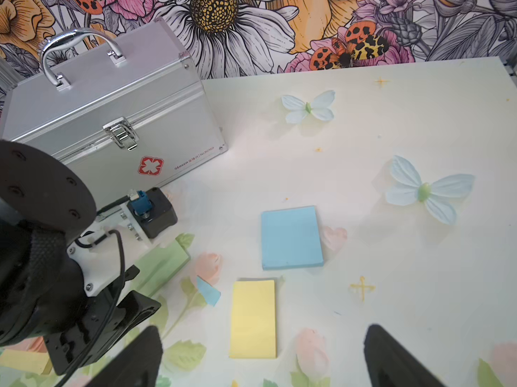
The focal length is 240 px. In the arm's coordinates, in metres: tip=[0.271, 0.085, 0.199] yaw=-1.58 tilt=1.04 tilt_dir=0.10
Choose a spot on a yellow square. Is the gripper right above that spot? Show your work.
Yellow square: at (253, 310)
Where the gripper would land: (297, 351)
Error right in the image: about -0.049 m
Error up in the image: about 0.040 m
Image right, in the arm's axes = (cos(yaw), sin(yaw)) = (cos(-1.58), sin(-1.58)) = (-0.009, -1.000)
Image up, in the arm's axes = (-sin(yaw), cos(yaw)) = (1.000, -0.009)
Move = error right * image right + error up * image up = -0.049 * (-0.009, -1.000) + 0.040 * (1.000, -0.009) = (0.040, 0.049) m
New position = tip + move = (0.271, 0.085) + (0.040, 0.049) = (0.311, 0.134) m
Distance to move = sqrt(0.040^2 + 0.049^2) = 0.063 m
Lined up (within 0.02 m)? 0.063 >= 0.02, so no
